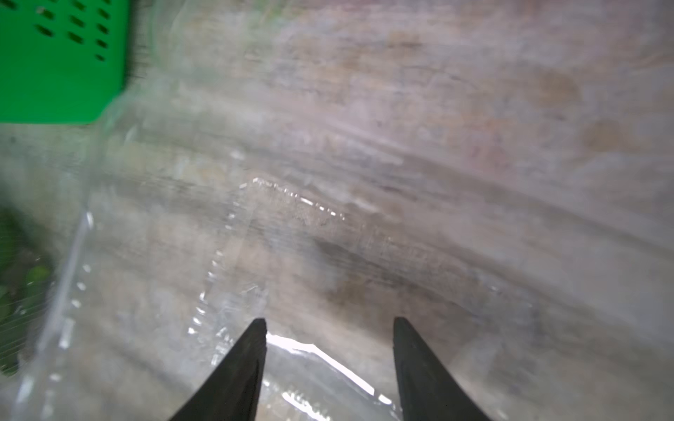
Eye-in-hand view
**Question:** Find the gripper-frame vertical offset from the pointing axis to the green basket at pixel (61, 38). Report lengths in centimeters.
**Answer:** up by 10.4 cm

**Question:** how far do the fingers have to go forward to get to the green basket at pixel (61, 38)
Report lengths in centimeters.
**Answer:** 7.8 cm

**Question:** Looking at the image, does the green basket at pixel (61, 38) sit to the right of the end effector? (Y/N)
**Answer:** N

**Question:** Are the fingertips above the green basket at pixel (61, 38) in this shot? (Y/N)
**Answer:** N

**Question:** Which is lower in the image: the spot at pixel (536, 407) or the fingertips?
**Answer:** the spot at pixel (536, 407)

